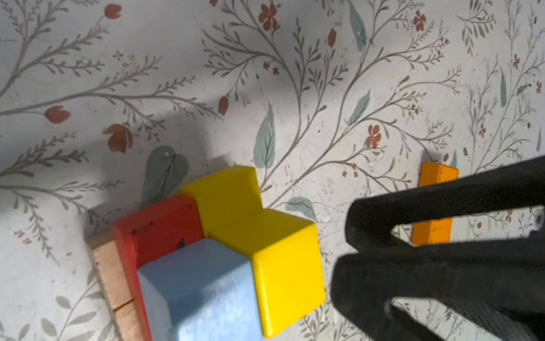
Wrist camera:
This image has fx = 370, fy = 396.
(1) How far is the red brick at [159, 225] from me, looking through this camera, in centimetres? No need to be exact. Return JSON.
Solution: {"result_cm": 13}
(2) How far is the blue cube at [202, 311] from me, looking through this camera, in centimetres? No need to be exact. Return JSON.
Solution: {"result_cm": 11}
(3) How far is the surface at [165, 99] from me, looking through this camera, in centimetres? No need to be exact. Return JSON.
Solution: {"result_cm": 16}
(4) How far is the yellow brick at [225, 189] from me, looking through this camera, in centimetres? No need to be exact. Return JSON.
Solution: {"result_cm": 15}
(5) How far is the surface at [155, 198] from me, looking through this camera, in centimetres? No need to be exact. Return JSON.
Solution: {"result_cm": 16}
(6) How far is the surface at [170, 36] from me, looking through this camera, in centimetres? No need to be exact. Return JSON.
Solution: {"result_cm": 16}
